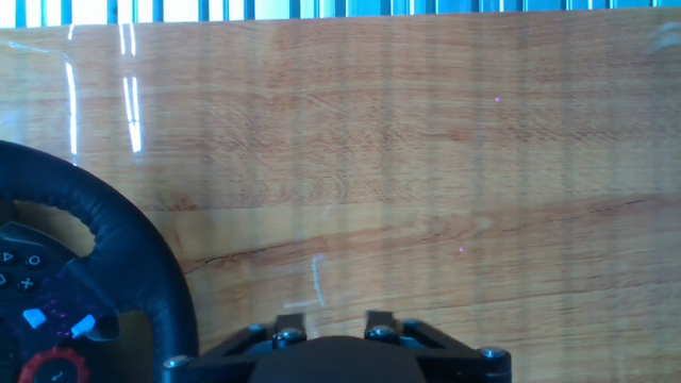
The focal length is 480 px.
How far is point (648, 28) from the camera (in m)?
0.427
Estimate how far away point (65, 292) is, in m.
0.304
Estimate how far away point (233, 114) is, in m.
0.423
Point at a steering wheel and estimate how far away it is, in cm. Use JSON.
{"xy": [129, 271], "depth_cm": 32.5}
